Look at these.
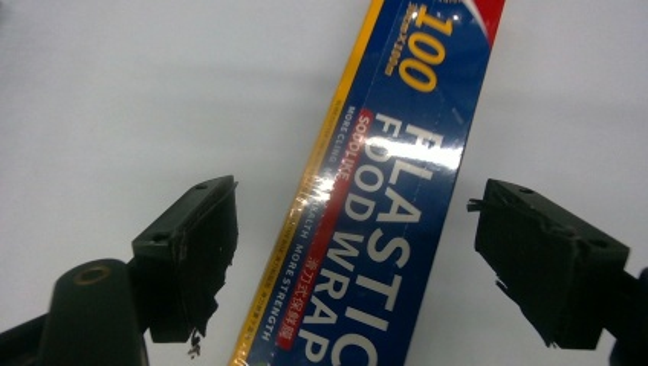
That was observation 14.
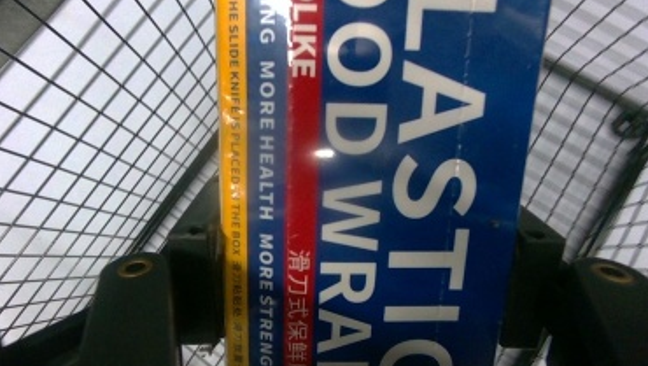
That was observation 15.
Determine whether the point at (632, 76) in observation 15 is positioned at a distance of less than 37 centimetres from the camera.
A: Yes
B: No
A

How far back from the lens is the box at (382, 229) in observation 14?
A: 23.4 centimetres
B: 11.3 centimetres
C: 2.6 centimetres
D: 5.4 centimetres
B

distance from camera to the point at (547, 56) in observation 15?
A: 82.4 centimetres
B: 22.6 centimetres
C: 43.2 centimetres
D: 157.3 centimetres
B

